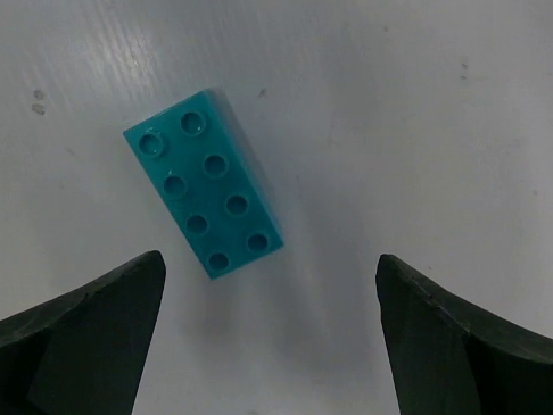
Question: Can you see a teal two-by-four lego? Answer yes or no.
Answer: Yes.

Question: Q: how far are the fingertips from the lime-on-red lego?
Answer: No lime-on-red lego in view, so I can't say.

